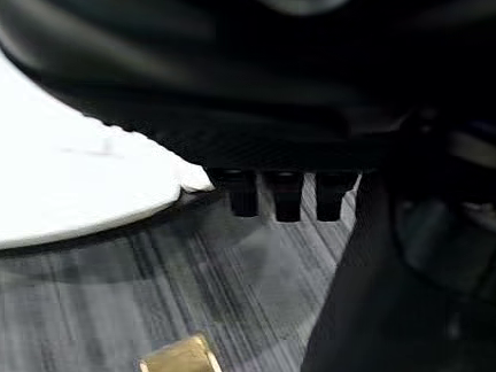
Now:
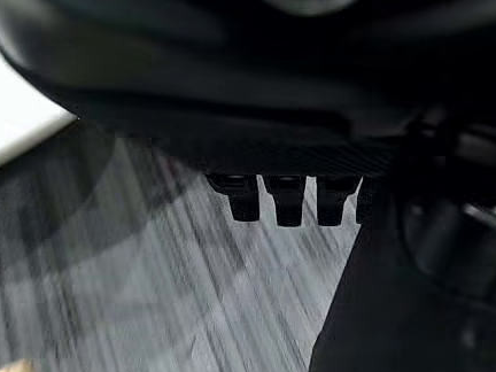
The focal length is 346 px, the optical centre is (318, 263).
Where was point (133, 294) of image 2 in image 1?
[273, 273]
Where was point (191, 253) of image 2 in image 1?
[311, 237]
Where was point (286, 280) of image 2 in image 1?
hidden
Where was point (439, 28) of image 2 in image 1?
on the gripper
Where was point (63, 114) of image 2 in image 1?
hidden
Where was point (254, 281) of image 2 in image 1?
hidden
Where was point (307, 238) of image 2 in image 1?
hidden
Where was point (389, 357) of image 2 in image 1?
on the gripper
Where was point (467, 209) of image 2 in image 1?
on the gripper
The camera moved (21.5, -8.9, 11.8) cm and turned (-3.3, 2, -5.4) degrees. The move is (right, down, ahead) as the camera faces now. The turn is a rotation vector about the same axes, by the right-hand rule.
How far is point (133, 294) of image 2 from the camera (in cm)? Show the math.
In image 1: (273, 273)
Lens distortion: small
Corrected for the turn = (273, 273) rotated by (3.3, -2, 5.4) degrees = (261, 248)
Parallax in x = 261 - 133 = 128 px
Pixels from centre = 261 - 318 = -57 px
Depth = (focal length * move right - pixels from centre * move ahead) / parallax = (346 * 21.5 - (-57) * 11.8) / 128 = (7439 - (-672.6)) / 128 = 8111.6 / 128 = 63.4 cm
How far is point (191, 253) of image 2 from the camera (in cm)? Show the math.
In image 1: (311, 237)
Lens distortion: small
Corrected for the turn = (311, 237) rotated by (3.3, -2, 5.4) degrees = (302, 216)
Parallax in x = 302 - 191 = 111 px
Pixels from centre = 302 - 318 = -16 px
Depth = (focal length * move right - pixels from centre * move ahead) / parallax = (346 * 21.5 - (-16) * 11.8) / 111 = (7439 - (-188.8)) / 111 = 7627.8 / 111 = 68.7 cm
